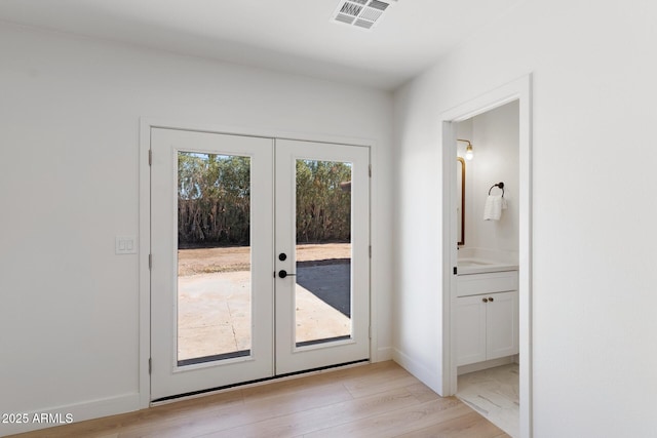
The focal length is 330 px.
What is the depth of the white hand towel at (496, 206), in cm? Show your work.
Opposite edges: (495, 195), (495, 220)
True span ≈ 24.4 cm
Apparent span = 220 - 195 = 25 px
Depth = focal length · true span / apparent span = 330 · 24.4 / 25 = 322.1 cm
